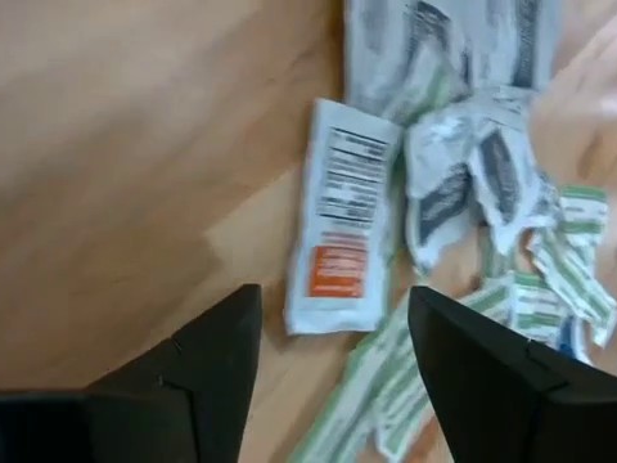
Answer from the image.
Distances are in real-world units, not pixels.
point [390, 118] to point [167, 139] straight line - 6 centimetres
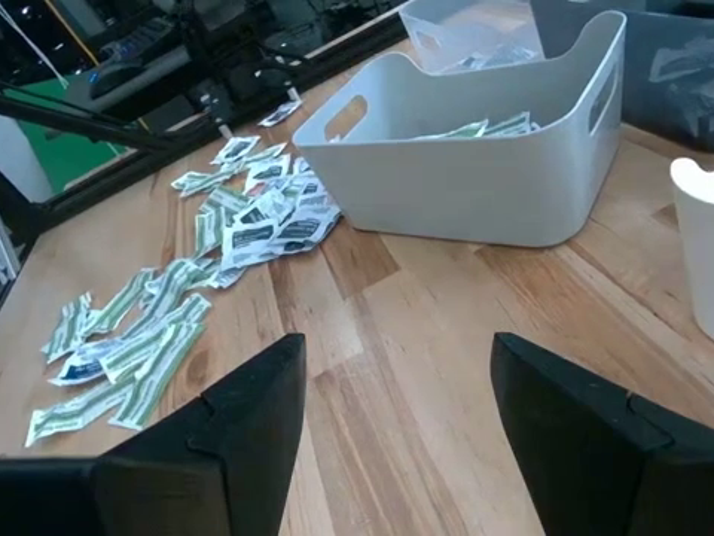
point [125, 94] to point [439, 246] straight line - 89 centimetres
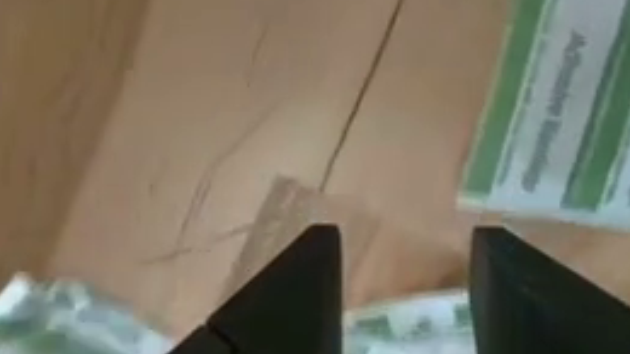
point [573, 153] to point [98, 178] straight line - 9 centimetres
